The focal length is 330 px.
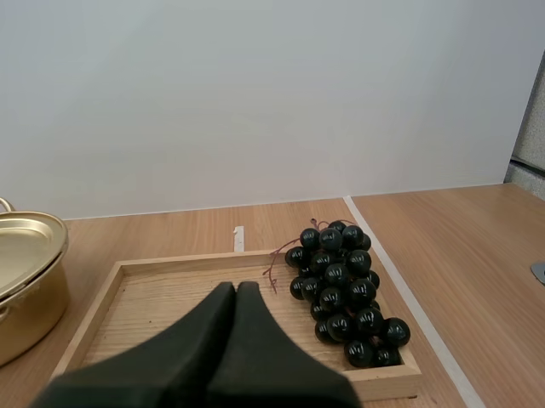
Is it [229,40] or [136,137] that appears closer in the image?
[229,40]

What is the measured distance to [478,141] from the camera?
0.484 meters

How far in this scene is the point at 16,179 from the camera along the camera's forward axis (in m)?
0.451

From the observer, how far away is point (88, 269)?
0.382 meters

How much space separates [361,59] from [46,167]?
44.3 centimetres

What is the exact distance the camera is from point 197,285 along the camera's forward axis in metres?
0.335

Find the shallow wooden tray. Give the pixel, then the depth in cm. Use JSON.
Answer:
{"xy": [94, 319], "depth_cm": 28.5}

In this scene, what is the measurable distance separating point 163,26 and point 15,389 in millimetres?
379

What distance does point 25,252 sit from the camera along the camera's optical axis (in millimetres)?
295

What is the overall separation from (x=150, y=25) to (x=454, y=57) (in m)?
0.380

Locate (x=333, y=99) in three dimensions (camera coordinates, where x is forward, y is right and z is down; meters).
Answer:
(0.436, 0.078, -0.143)

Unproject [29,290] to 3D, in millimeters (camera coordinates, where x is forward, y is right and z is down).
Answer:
(261, -196, 67)

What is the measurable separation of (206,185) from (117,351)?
0.855 ft

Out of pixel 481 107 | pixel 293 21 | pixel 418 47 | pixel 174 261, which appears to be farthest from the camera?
pixel 481 107

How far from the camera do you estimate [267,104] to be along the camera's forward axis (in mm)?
432

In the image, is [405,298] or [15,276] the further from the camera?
[405,298]

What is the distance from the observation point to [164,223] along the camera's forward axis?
466mm

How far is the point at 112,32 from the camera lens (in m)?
0.377
